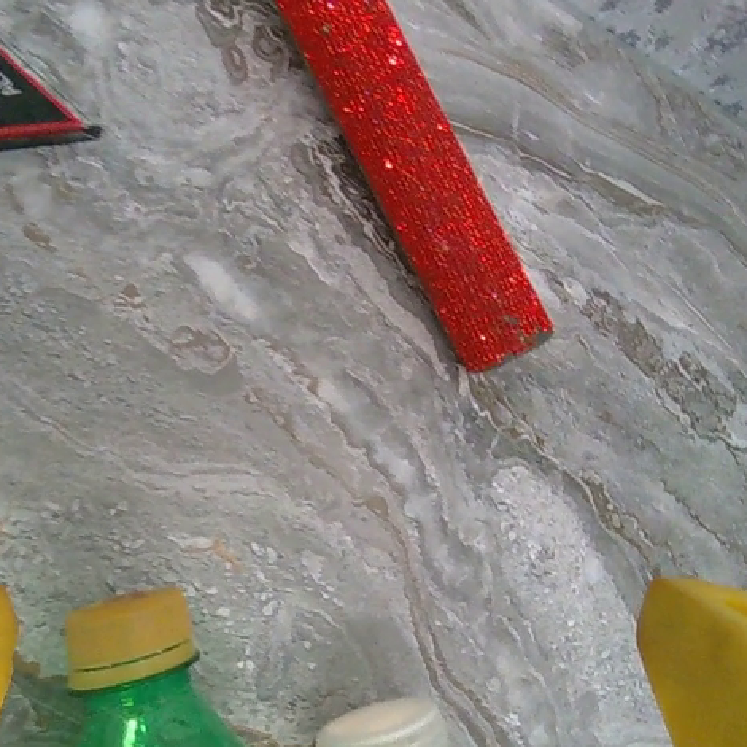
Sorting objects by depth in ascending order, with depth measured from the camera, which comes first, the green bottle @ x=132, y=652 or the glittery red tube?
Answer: the green bottle
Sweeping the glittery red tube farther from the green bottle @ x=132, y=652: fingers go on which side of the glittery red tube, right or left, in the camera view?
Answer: left
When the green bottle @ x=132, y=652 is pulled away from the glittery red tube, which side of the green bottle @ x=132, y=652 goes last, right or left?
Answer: right
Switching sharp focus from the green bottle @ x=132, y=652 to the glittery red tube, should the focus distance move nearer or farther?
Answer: farther
